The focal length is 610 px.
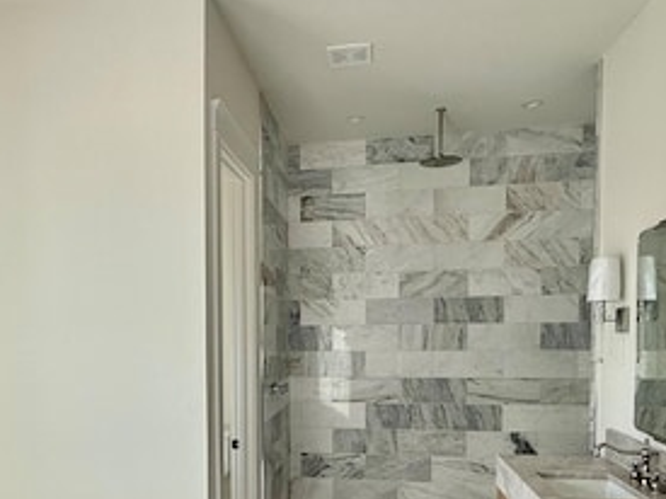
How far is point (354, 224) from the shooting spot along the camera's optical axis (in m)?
4.84

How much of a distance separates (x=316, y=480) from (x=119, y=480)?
248cm

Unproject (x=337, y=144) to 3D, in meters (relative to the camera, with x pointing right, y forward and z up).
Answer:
(-0.01, 4.93, 0.74)

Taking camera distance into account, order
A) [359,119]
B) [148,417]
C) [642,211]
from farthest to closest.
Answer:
1. [359,119]
2. [642,211]
3. [148,417]

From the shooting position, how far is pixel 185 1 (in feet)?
8.59

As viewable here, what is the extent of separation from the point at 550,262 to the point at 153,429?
10.8 ft

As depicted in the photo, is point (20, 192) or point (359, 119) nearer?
point (20, 192)

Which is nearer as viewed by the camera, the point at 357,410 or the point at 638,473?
the point at 638,473

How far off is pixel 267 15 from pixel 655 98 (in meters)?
1.69

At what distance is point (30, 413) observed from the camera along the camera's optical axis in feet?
7.98

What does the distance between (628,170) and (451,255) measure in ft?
5.59

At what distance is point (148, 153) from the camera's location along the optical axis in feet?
8.31

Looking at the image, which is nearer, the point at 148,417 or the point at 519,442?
the point at 148,417

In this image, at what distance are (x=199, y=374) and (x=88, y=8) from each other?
158cm

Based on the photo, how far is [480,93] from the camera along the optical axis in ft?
13.4

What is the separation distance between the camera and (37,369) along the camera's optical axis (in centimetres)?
245

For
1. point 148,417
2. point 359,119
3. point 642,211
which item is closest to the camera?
point 148,417

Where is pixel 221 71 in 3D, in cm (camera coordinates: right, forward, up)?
(-52, 289, 76)

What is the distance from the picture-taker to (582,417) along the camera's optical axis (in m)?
4.55

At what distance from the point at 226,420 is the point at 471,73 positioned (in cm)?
235

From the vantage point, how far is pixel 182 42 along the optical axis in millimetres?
2588

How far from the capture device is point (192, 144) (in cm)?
252

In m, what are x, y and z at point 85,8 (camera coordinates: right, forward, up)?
(-1.04, 2.65, 0.96)
